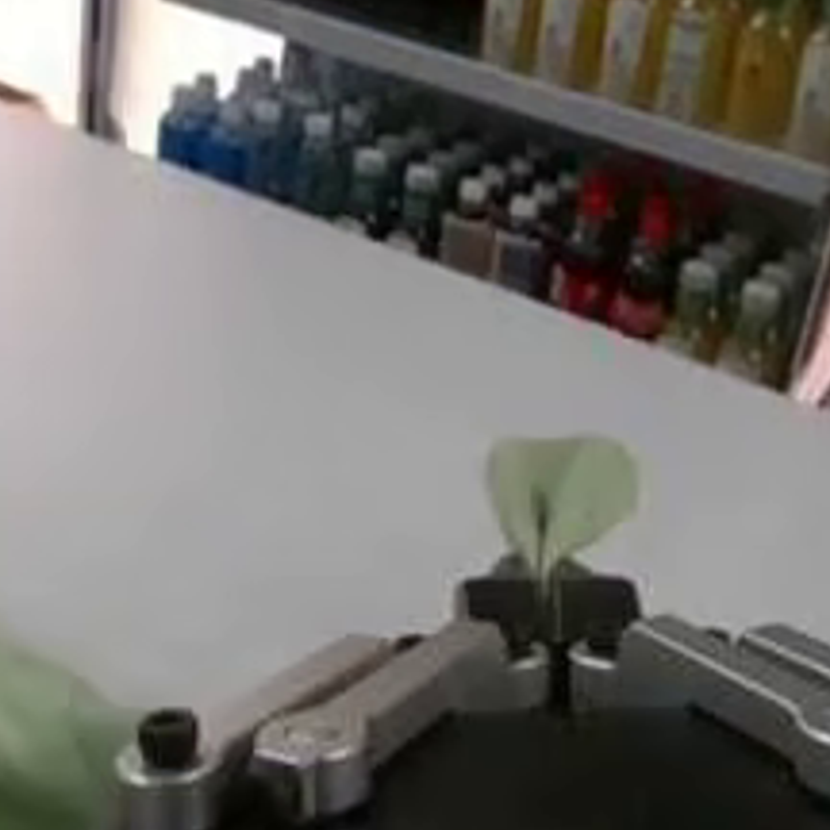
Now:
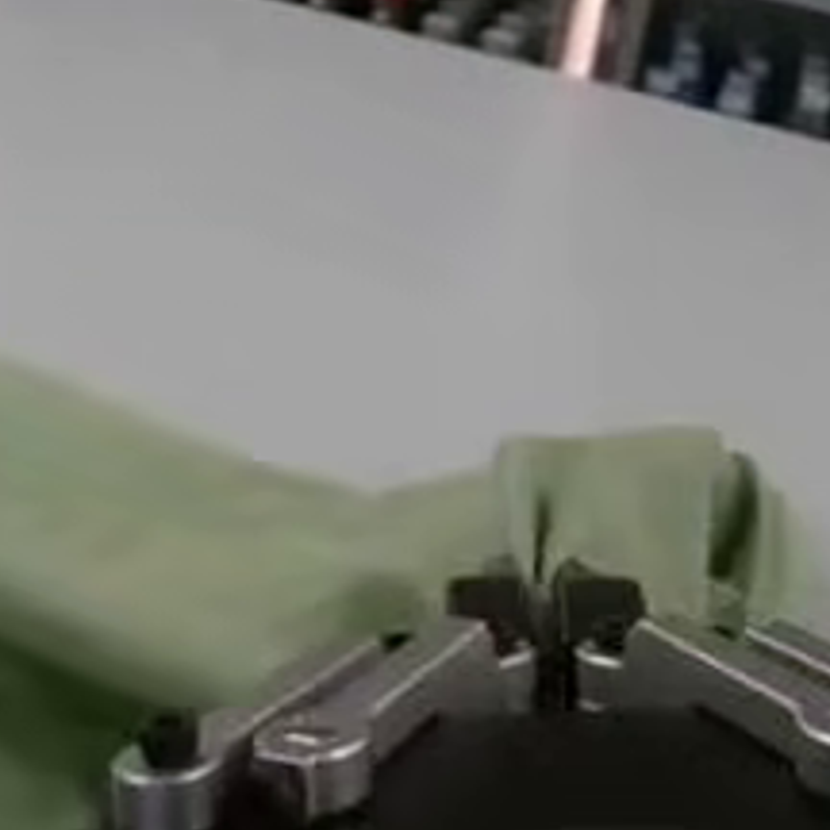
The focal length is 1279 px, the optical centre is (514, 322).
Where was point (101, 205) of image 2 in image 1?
[269, 530]
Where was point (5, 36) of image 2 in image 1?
[226, 315]
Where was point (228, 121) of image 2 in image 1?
[424, 432]
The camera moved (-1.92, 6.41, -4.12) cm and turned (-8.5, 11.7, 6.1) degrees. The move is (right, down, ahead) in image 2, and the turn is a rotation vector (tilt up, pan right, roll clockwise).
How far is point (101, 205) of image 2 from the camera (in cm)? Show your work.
In image 1: (269, 530)
Lens distortion: small
Without the rotation = (269, 530) rotated by (8.5, -11.7, -6.1) degrees = (4, 385)
Disparity in y = 385 - 205 = 180 px
Pixels from centre = 385 - 322 = 63 px
Depth = (focal length * move down - pixels from centre * move ahead) / disparity = (1279 * 6.41 - 63 * (-4.12)) / 180 = (8198.39 - (-259.56)) / 180 = 8457.95 / 180 = 47.0 cm
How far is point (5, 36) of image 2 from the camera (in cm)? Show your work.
In image 1: (226, 315)
Lens distortion: small
Without the rotation = (226, 315) rotated by (8.5, -11.7, -6.1) degrees = (-80, 164)
Disparity in y = 164 - 36 = 128 px
Pixels from centre = 164 - 322 = -158 px
Depth = (focal length * move down - pixels from centre * move ahead) / disparity = (1279 * 6.41 - (-158) * (-4.12)) / 128 = (8198.39 - 650.96) / 128 = 7547.43 / 128 = 59.0 cm
